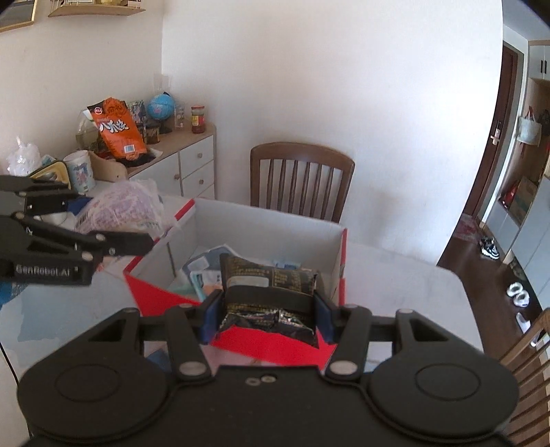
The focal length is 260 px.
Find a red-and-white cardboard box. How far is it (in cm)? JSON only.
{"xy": [258, 233], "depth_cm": 45.9}
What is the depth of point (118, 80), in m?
0.854
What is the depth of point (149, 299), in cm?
30.3
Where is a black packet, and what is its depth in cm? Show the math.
Pixel: (266, 298)
Opposite edges: (264, 331), (274, 267)
Size in the image = √((274 - 264)² + (331 - 267)²) = 65 px
Physical size ≈ 3.4 cm
Depth = focal length · physical size / size in the image = 260 · 3.4 / 65 = 13.6 cm
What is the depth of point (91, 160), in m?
0.719
